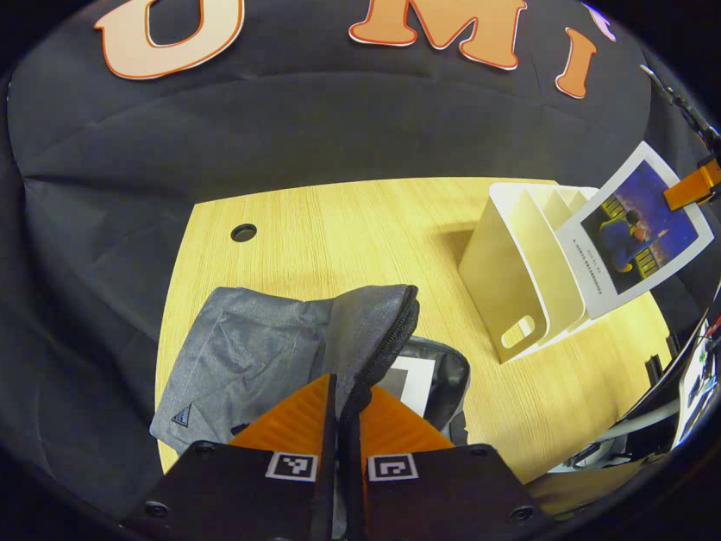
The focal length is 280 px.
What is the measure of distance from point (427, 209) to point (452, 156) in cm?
19.3

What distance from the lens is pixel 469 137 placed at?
1.925ft

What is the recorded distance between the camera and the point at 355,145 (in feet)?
1.833

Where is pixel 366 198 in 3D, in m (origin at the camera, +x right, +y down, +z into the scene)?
(0.017, -0.196, 0.646)

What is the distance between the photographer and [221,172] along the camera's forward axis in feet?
1.754

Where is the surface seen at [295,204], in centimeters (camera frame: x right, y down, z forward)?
(-15.2, -17.9, 62.3)

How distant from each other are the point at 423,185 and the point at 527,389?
1.959 ft

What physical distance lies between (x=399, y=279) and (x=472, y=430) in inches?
12.62

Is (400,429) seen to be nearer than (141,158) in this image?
Yes

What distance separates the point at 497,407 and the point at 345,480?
0.392m

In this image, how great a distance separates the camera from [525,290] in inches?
12.53

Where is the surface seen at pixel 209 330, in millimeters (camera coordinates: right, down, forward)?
(-222, 102, 355)

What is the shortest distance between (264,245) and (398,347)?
0.476 metres

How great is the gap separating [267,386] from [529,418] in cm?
41.1

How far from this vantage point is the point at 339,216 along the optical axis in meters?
0.599

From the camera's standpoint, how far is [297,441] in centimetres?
7.8

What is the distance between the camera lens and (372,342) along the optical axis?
0.125 m

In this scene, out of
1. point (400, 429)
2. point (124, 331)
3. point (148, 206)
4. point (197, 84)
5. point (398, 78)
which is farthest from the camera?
point (124, 331)

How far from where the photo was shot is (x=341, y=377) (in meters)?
0.123

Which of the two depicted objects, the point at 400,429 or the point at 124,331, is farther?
the point at 124,331

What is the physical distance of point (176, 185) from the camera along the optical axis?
522 mm

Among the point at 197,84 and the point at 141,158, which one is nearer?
the point at 197,84

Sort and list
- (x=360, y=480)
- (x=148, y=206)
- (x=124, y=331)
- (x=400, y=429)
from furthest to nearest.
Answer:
(x=124, y=331), (x=148, y=206), (x=400, y=429), (x=360, y=480)
